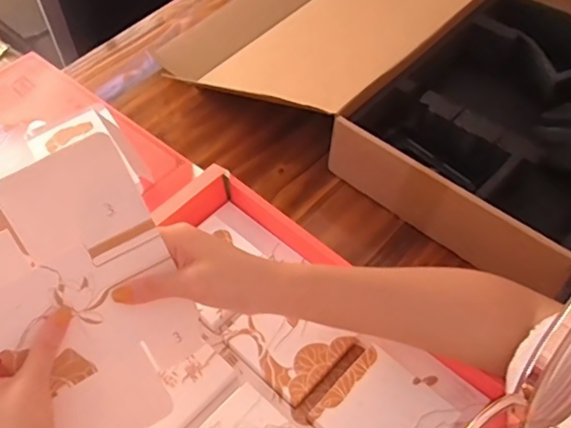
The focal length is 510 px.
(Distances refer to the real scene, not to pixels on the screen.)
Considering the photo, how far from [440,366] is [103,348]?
0.918ft

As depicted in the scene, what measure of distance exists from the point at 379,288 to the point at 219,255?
0.120 meters

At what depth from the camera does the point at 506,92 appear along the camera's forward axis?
0.728m

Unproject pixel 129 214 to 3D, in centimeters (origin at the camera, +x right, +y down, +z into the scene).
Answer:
(-10.9, 0.0, 34.9)

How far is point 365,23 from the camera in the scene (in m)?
0.725

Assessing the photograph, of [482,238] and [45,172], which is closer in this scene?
[45,172]

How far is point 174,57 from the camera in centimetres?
74.7

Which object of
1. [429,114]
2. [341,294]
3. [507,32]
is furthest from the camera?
[507,32]

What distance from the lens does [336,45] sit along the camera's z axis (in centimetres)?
71.1

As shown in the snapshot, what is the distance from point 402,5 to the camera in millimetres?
724

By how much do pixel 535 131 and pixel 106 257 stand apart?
477 millimetres

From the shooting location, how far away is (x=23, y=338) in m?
0.326

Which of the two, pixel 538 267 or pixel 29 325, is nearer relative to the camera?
pixel 29 325

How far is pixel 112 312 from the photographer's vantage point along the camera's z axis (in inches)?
13.94

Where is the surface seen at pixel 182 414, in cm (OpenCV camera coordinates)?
(-8.3, 16.2, 39.9)

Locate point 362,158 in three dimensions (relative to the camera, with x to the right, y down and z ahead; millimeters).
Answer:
(80, -59, 569)

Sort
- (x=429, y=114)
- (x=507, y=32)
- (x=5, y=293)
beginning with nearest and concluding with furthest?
(x=5, y=293), (x=429, y=114), (x=507, y=32)

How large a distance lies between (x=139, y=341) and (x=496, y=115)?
60.0cm

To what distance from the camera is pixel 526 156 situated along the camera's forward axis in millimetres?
561

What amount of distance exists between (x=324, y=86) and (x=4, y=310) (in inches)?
17.27

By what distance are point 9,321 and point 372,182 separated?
0.397 meters

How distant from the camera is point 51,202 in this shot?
33.0 cm

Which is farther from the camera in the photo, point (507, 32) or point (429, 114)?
point (507, 32)
